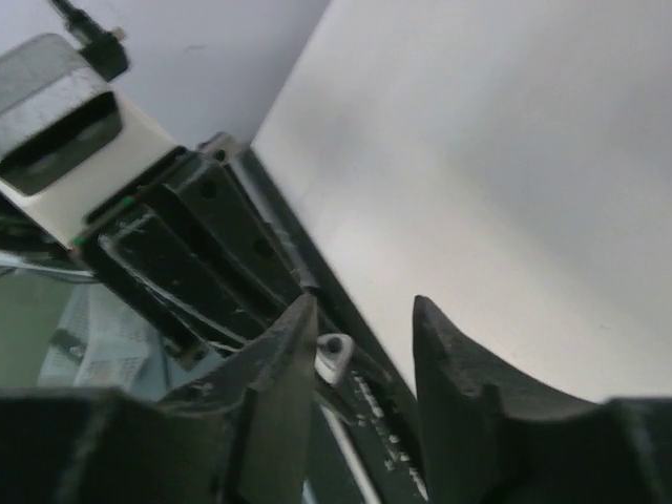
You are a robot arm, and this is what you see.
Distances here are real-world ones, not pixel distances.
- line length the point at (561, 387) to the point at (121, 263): 10.7 inches
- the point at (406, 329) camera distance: 16.0 inches
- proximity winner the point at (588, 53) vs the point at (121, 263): the point at (121, 263)
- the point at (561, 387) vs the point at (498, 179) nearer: the point at (561, 387)
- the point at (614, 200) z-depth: 11.3 inches
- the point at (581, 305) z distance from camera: 11.4 inches
